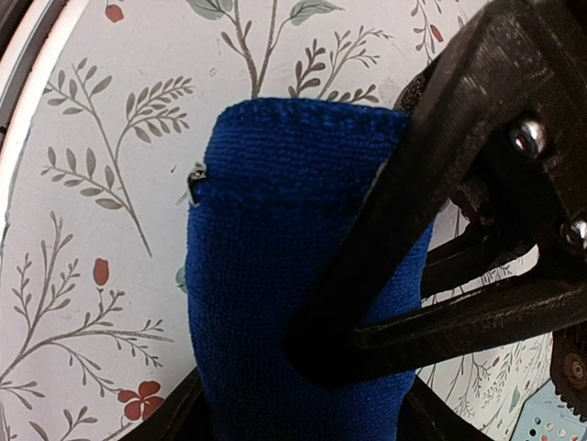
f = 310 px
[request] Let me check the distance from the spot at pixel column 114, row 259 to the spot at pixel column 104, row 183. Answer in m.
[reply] 0.024 m
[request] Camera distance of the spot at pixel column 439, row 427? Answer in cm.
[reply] 5.4 cm
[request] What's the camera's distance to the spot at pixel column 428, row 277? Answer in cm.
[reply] 8.5 cm
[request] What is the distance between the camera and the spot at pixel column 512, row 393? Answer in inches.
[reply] 7.8 in
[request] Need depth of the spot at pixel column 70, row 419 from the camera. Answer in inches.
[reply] 3.0 in
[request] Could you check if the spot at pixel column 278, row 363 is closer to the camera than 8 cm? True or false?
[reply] true
